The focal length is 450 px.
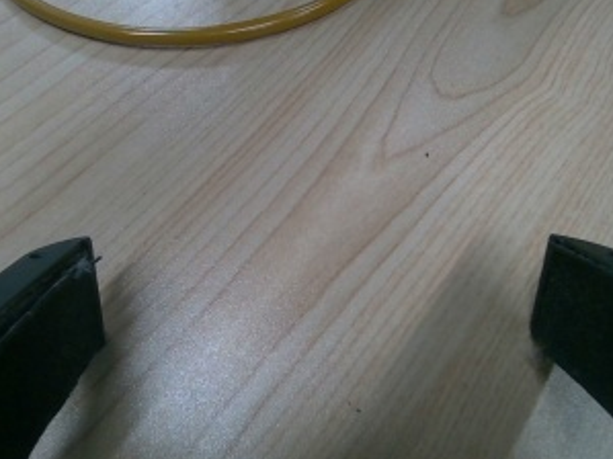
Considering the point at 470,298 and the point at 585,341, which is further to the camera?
the point at 470,298

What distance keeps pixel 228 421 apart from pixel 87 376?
3.2 centimetres

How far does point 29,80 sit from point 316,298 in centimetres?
10.4

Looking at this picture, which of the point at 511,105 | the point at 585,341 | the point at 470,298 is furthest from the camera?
the point at 511,105

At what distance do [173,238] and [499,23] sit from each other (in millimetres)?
121

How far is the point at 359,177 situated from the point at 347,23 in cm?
5.7

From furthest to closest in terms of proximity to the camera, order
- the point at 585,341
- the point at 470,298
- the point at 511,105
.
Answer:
the point at 511,105
the point at 470,298
the point at 585,341

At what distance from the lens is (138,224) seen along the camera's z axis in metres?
0.107

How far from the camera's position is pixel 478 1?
0.149 metres

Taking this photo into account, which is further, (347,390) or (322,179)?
(322,179)

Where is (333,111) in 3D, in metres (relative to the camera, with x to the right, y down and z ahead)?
(0.007, -0.033, 0.125)

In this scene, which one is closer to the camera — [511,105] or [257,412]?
[257,412]

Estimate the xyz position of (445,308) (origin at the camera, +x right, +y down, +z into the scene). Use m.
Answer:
(0.031, 0.018, 0.103)

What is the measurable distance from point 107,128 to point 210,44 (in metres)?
0.041

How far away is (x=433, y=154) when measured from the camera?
0.120m

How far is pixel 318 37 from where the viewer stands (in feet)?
0.450

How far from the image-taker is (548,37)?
14.3cm

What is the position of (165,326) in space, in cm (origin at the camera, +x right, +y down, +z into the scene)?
(-3.2, 2.2, 9.7)

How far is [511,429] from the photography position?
9.3 cm

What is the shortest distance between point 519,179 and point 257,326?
77mm

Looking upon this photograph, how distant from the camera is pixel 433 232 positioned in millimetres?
110

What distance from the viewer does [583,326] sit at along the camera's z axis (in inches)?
2.94

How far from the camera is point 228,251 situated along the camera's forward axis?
0.105 metres
